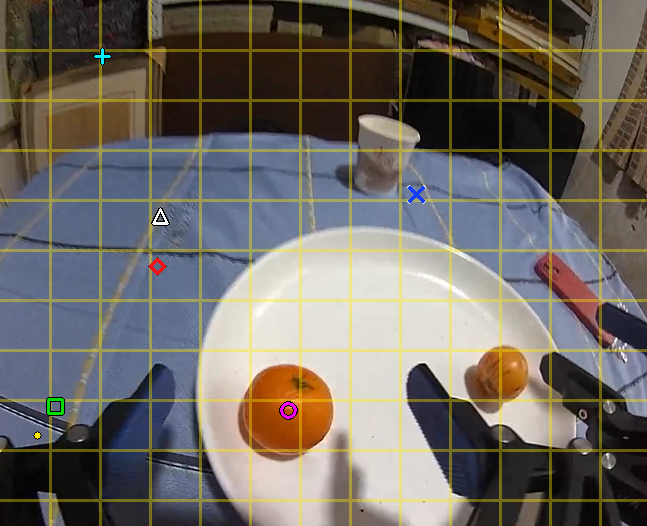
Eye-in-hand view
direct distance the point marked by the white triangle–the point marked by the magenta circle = 239 millimetres.
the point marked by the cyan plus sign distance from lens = 815 millimetres.
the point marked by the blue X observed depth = 393 millimetres.
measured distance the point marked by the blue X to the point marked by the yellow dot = 450 millimetres.
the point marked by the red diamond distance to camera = 235 millimetres.
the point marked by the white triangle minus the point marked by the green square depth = 151 millimetres.
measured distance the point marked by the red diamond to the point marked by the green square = 139 millimetres.
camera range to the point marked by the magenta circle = 129 millimetres.
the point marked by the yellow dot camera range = 113 millimetres.
